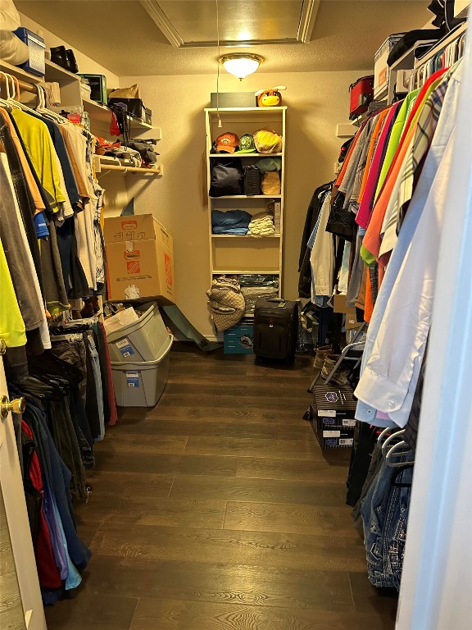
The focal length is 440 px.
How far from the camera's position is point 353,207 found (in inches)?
70.9

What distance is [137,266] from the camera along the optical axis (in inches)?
135

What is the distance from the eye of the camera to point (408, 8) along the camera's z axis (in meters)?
2.43

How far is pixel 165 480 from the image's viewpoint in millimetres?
2311

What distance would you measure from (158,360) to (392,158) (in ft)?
7.03

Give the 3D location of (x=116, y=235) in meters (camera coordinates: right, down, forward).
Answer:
(-0.92, -0.62, 3.39)

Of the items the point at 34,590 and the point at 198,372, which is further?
the point at 198,372

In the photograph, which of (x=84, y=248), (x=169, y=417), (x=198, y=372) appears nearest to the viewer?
(x=84, y=248)

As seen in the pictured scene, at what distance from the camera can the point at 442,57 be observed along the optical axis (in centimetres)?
147

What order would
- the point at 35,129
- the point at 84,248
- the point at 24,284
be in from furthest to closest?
the point at 84,248 → the point at 35,129 → the point at 24,284

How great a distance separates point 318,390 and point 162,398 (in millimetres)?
1196

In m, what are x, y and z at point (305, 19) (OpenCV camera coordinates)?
(0.40, -1.72, 2.55)

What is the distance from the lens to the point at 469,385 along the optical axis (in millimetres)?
717

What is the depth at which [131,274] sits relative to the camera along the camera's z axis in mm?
3451

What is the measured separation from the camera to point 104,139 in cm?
320

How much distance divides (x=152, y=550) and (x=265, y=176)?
9.90 feet

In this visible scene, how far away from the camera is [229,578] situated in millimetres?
1714

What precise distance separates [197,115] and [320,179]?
126 cm

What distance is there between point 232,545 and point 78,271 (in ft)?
4.54

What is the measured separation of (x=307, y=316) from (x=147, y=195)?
190cm

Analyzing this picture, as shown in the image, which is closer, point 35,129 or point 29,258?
point 29,258

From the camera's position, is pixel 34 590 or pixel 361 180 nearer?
pixel 34 590

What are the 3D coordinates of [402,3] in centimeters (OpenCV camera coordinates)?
(90, -168, 237)
